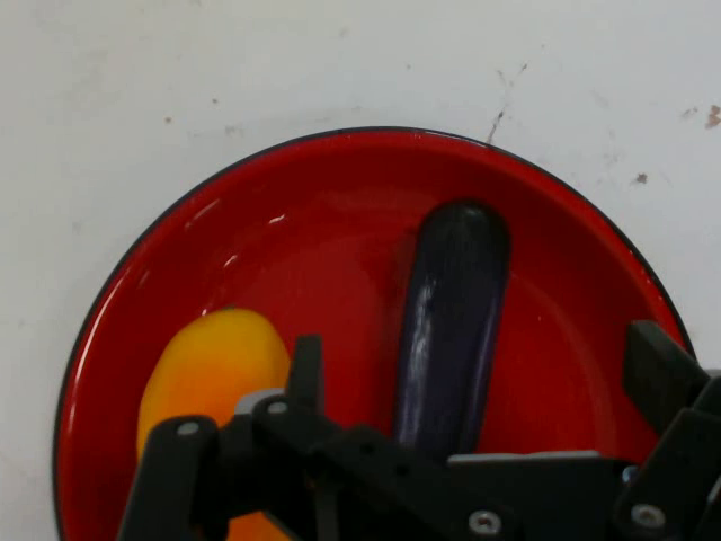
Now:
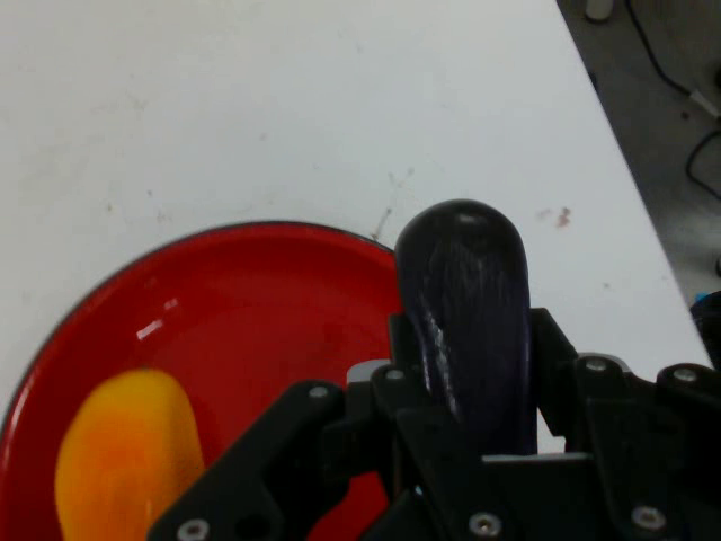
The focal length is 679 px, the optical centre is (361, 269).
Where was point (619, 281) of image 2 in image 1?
out of view
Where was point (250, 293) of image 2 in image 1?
[344, 214]
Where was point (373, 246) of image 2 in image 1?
[498, 150]
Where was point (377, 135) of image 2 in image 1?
[480, 26]
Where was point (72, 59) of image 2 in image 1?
out of view
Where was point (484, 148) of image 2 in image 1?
[611, 37]
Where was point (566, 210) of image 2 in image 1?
[715, 108]
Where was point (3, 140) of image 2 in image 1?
[37, 45]
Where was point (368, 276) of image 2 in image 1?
[493, 188]
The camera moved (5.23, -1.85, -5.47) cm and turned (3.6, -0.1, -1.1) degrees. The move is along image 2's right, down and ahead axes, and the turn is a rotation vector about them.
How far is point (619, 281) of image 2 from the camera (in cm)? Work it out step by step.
Same point in image 1: out of view, so can't triangulate
Estimated depth ≈ 35.7 cm
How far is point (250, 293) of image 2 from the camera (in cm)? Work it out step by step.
Same point in image 1: (344, 214)
Lens distortion: small
Without the rotation = (344, 214) rotated by (-3.6, 0.1, 1.1) degrees = (346, 256)
Parallax in x = 346 − 250 = 96 px
Pixels from centre = 346 − 361 = -15 px
Depth = (focal length × move right − pixels from centre × move ahead) ÷ parallax = (679 × 5.23 − (-15) × (-5.47)) ÷ 96 = (3551.17 − 82.05) ÷ 96 = 3469.12 ÷ 96 = 36.1 cm
